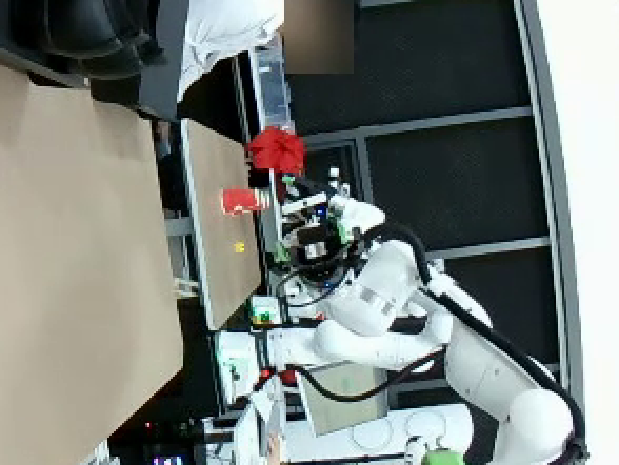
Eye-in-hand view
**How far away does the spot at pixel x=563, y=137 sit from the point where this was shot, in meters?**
It's 4.677m away.

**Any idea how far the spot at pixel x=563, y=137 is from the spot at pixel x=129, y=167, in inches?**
Approximately 161.7in.

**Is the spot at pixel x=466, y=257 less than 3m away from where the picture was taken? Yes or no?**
no

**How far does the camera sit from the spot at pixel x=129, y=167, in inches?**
Approximately 41.8in.

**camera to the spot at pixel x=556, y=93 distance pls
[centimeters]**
Roughly 466.4cm.

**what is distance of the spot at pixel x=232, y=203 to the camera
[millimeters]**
Estimated at 2630mm.

